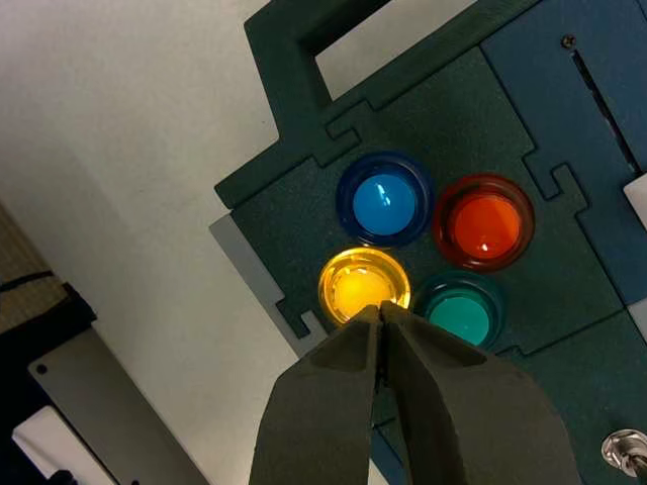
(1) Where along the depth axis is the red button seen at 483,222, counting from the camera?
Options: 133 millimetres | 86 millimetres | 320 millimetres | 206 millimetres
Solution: 133 millimetres
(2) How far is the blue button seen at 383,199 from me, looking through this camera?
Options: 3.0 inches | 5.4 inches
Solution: 5.4 inches
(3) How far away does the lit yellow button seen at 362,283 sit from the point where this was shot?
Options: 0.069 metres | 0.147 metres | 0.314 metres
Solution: 0.147 metres
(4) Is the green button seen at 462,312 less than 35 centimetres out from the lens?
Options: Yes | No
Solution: Yes
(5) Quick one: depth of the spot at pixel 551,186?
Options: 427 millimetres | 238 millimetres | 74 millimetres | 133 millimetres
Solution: 133 millimetres
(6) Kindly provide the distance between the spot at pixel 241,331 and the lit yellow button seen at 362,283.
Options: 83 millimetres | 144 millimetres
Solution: 144 millimetres
